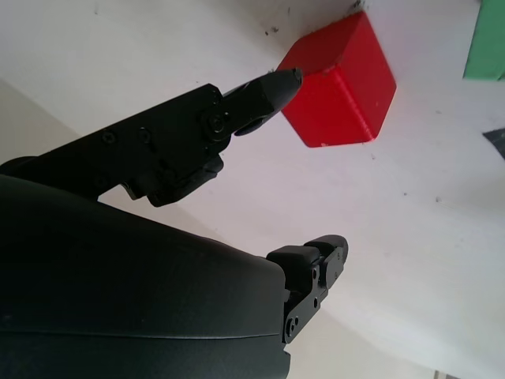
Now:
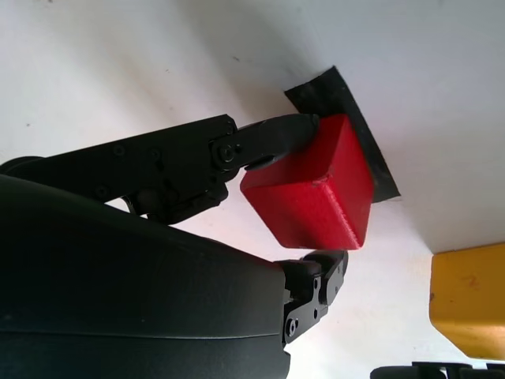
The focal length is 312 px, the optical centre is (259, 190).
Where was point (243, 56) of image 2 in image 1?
[445, 109]
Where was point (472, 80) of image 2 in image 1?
out of view
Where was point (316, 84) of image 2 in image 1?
out of view
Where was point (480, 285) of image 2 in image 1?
out of view
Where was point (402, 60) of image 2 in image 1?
out of view
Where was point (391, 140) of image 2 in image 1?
out of view
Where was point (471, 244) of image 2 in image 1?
out of view
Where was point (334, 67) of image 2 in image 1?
out of view
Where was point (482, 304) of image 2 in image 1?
out of view
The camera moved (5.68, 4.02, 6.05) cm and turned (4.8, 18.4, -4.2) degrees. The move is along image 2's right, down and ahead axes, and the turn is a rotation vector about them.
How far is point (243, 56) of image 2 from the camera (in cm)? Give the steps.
Same point in image 1: (445, 109)
Lens distortion: small
Corrected for the turn = (445, 109) rotated by (-4.8, -18.4, 4.2) degrees = (330, 153)
Parallax in y = 153 - 56 = 97 px
Pixels from centre = 153 - 190 = -37 px
Depth = (focal length · move down - pixels from centre · move ahead) / parallax = (312 · 4.02 - (-37) · 6.05) / 97 = (1254.24 - (-223.85)) / 97 = 1478.09 / 97 = 15.2 cm
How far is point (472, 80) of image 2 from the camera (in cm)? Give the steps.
Same point in image 1: out of view, so can't triangulate
Depth by eye ≈ 12.1 cm
